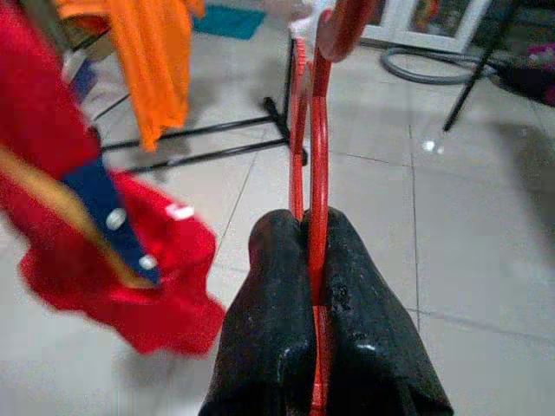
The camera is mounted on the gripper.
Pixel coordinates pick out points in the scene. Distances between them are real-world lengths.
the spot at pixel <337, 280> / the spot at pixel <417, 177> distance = 112 cm.
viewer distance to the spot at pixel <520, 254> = 93 cm.
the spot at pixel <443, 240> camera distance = 96 cm.
